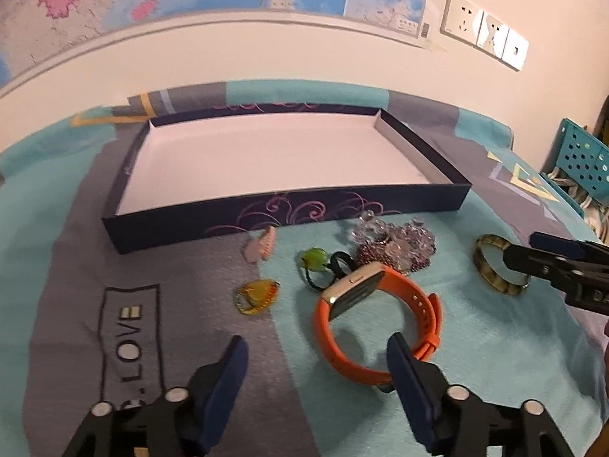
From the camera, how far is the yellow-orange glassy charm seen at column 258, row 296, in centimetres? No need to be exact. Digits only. 14
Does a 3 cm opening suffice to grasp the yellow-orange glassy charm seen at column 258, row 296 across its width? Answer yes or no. yes
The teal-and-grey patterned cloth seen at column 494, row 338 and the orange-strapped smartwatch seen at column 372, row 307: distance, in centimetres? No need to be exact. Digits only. 9
